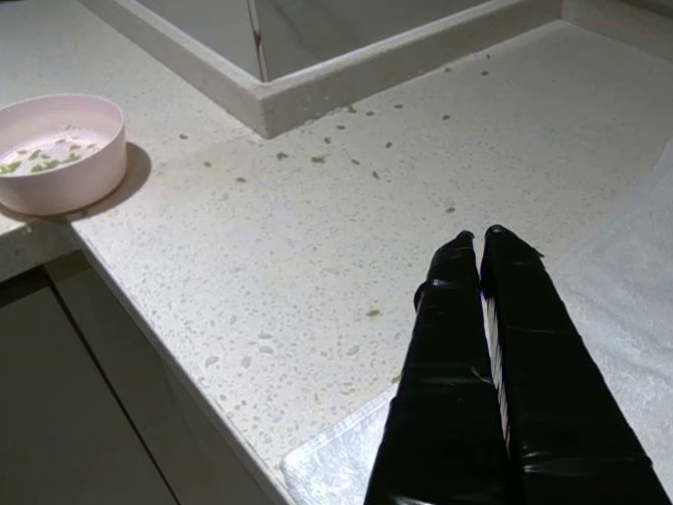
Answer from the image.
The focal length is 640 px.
Prompt: Depth to the spot at pixel 92,99, please. (in cm) Number only.
Response: 55.5

Prompt: How far does the spot at pixel 104,291 lie from the point of view of this shot in cm? Number only.
Response: 58.4

Prompt: Give the depth of the spot at pixel 608,319 relative to the camera. (in cm) Number only.
Response: 37.6

Prompt: For the log: distance between the spot at pixel 623,229 and the spot at pixel 95,386 in cm? Number only.
Response: 49.3

Prompt: Need the closer of the spot at pixel 623,229 and the spot at pixel 95,386 to the camera.
Response: spot at pixel 623,229

